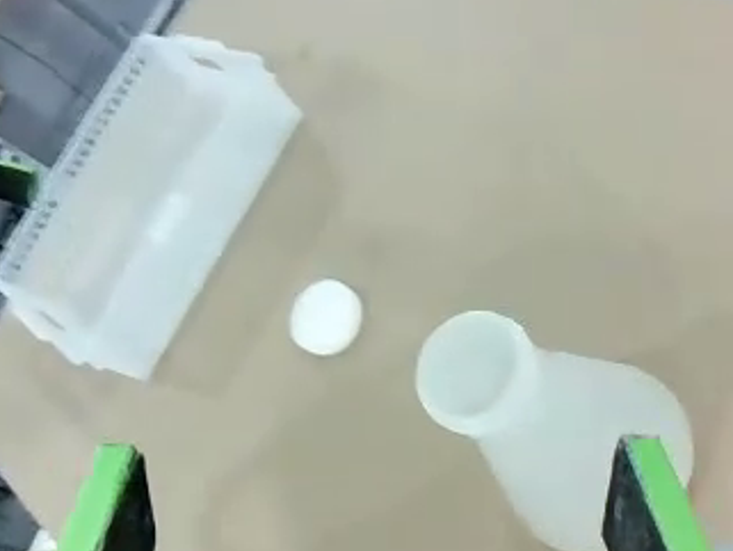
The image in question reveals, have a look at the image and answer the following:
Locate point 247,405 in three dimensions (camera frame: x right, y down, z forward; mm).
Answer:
(-87, 96, 600)

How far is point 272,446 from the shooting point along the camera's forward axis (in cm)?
56.8

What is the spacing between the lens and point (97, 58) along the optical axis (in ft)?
10.04

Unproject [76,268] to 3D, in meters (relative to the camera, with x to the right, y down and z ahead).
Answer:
(-0.289, -0.005, 0.789)

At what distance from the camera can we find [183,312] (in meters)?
0.68

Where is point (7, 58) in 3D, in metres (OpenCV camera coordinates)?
(-1.679, -1.001, 3.522)

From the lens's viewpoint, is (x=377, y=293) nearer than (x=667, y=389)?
No

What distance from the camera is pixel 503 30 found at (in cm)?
60.7

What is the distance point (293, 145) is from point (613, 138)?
11.15 inches

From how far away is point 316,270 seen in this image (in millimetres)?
616

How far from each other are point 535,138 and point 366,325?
0.566ft

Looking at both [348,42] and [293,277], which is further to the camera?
[348,42]

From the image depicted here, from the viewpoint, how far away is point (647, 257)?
1.539 feet

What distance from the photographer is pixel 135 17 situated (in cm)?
294.5

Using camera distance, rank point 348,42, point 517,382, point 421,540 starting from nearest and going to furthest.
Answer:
point 517,382 < point 421,540 < point 348,42

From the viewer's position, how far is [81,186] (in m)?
0.79

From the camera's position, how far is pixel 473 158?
572 mm

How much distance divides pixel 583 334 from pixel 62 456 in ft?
1.57

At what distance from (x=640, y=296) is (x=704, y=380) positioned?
0.217 ft

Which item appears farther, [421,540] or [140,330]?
[140,330]

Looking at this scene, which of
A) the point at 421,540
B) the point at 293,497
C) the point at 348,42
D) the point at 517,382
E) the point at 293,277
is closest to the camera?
the point at 517,382

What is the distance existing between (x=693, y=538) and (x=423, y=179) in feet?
1.62

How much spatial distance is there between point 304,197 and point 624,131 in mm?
261
